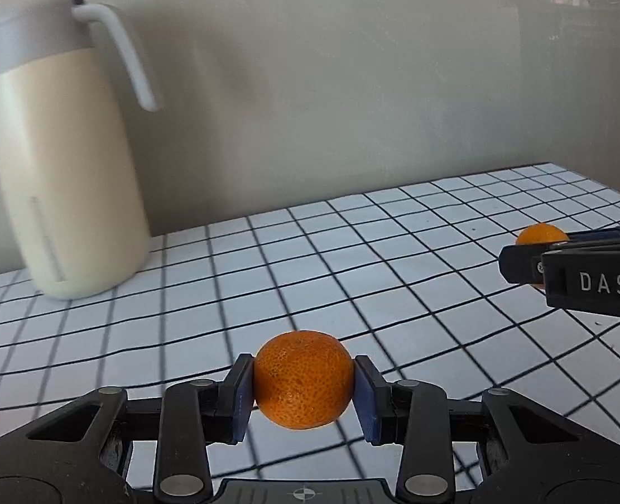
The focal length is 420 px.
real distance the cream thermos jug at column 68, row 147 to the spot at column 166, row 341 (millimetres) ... 177
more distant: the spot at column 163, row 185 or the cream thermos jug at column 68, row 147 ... spot at column 163, row 185
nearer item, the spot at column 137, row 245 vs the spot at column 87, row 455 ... spot at column 87, row 455
